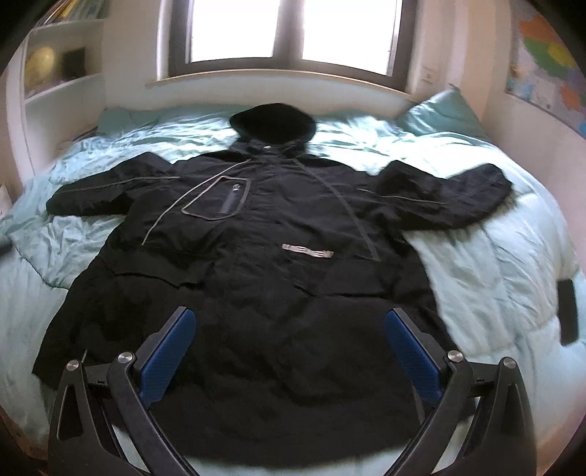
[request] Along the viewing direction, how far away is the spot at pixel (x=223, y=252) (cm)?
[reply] Approximately 31.9 centimeters.
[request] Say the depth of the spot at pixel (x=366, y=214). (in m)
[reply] It's roughly 0.414 meters from the lens.
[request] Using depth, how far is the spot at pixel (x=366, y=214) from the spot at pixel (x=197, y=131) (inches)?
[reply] I'd say 25.9 inches.
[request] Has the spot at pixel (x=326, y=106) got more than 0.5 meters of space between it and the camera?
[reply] Yes
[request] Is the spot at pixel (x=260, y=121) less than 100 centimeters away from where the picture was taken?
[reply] Yes
